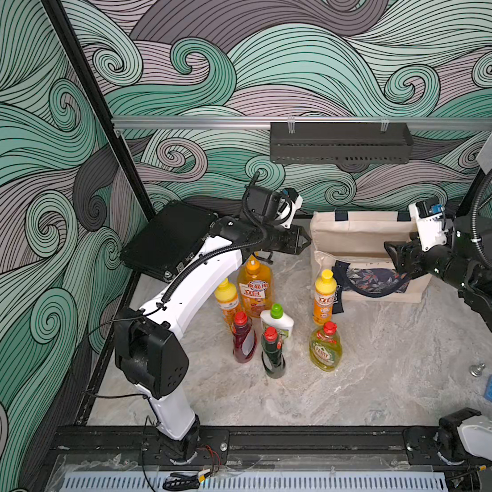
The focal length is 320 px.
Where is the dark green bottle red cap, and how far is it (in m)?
(274, 364), 0.773 m
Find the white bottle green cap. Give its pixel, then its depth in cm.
(275, 317), 78.3 cm
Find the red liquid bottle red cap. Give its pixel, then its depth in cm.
(244, 346), 80.3 cm
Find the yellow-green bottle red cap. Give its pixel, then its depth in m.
(327, 349), 0.791 m
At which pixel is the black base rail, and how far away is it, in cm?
(218, 447), 74.4 cm
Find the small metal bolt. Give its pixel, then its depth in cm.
(476, 370), 84.8 cm
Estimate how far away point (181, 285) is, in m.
0.501
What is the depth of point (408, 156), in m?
0.927
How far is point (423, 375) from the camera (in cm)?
86.0
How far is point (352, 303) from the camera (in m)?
0.991
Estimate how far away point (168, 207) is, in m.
1.203
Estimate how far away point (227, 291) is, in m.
0.787
